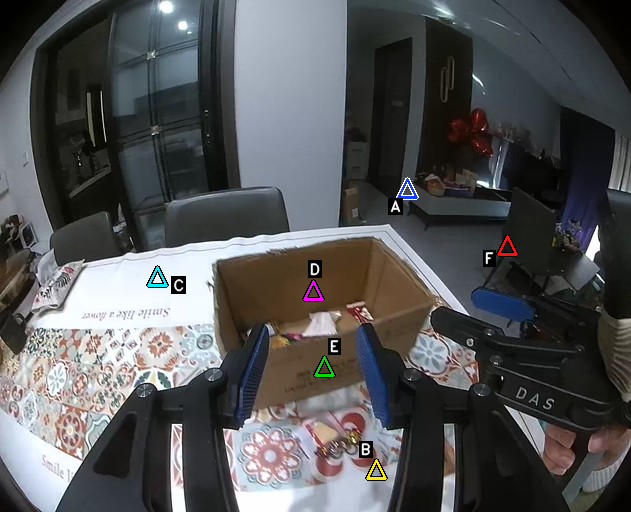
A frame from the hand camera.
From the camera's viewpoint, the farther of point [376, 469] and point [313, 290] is point [313, 290].
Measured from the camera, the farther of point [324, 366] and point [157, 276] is point [157, 276].
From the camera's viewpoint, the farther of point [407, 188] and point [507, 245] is point [407, 188].
